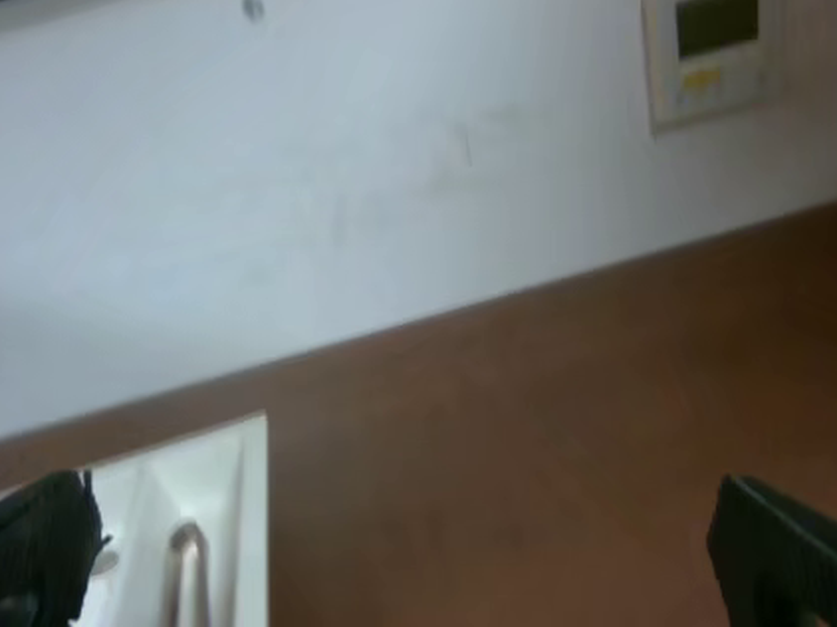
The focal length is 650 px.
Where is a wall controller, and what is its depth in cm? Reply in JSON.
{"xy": [713, 18], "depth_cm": 59.1}
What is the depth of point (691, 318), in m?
0.562
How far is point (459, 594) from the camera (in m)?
0.374
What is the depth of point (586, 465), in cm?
43.9
